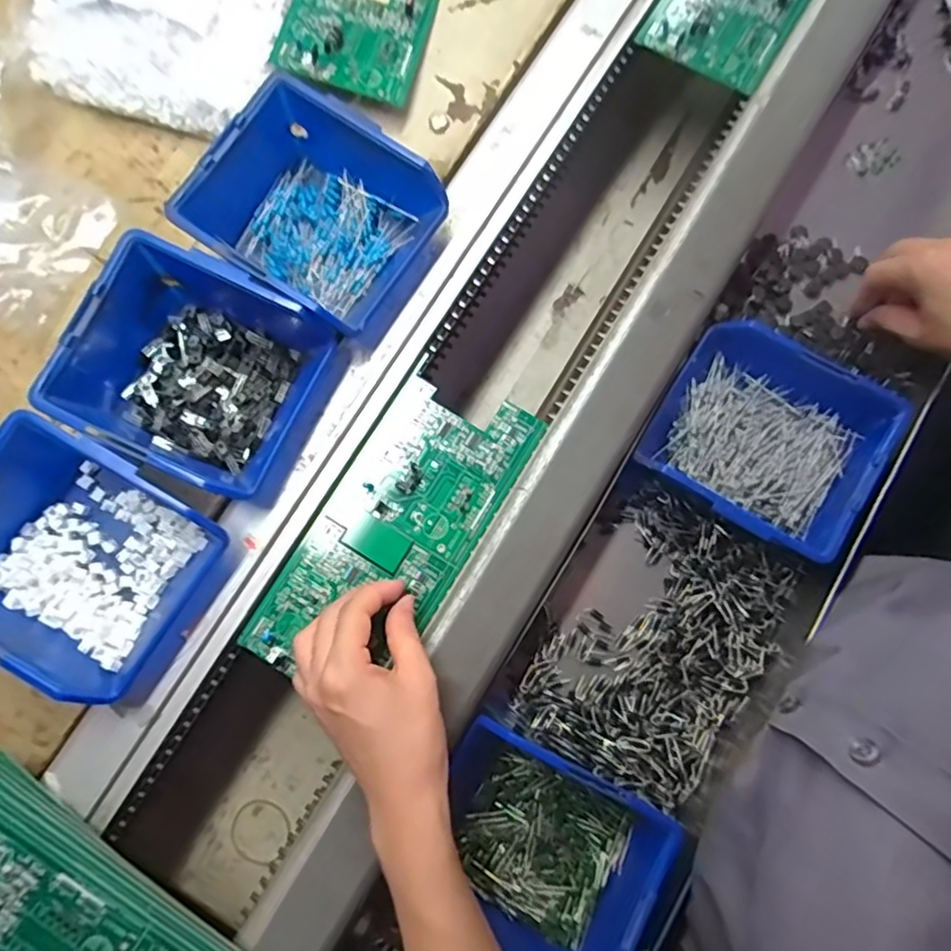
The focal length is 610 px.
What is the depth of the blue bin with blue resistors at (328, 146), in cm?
39.1
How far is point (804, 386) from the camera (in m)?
0.375
